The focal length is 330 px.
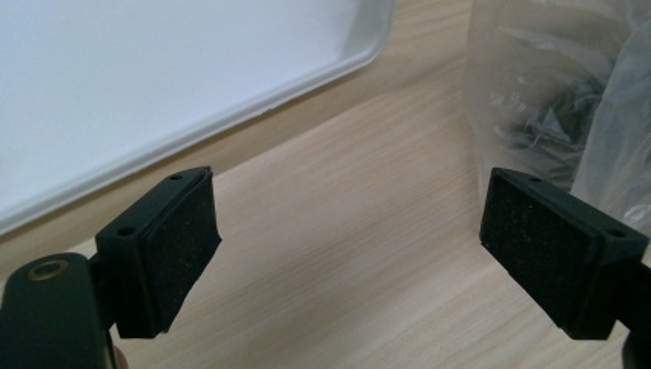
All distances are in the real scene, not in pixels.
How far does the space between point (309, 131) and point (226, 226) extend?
0.223 ft

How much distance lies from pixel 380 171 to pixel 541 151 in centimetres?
10.0

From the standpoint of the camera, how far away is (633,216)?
0.587ft

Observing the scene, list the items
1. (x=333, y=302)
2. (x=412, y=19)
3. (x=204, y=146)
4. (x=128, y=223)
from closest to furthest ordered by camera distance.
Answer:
1. (x=128, y=223)
2. (x=333, y=302)
3. (x=204, y=146)
4. (x=412, y=19)

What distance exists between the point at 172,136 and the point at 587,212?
6.87 inches

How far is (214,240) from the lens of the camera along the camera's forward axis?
100mm

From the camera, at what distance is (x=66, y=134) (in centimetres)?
17.1

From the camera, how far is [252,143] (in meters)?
0.180

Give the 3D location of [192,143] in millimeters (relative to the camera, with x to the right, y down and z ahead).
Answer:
(-69, -21, 175)

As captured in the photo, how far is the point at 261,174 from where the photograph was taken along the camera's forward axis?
17.5 cm

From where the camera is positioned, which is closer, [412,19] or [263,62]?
[263,62]

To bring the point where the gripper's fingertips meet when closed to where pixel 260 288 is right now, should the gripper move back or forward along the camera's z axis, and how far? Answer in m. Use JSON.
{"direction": "forward", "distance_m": 0.042}

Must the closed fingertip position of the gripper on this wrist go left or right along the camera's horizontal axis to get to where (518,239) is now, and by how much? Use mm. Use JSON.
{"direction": "right", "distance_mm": 40}

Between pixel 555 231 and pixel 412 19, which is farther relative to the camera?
pixel 412 19

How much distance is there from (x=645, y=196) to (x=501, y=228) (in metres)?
0.151

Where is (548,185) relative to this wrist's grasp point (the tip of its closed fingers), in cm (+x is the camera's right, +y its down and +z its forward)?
(4.9, -0.6, -2.5)

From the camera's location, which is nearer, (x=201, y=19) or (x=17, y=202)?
(x=17, y=202)

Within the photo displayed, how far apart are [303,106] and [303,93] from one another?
10 mm

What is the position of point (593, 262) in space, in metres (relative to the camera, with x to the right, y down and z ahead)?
(0.054, 0.016, 0.066)

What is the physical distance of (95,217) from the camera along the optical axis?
15.9 cm

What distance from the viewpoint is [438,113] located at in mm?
200

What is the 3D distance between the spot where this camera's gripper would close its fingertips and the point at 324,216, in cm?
6.0

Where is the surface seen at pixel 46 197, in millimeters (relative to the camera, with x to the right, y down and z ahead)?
(-133, 7, 158)

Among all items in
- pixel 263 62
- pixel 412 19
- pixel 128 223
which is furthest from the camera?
pixel 412 19

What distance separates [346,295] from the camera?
0.517 feet

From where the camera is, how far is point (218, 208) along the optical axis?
16.7 cm

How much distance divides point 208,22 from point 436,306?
0.208 meters
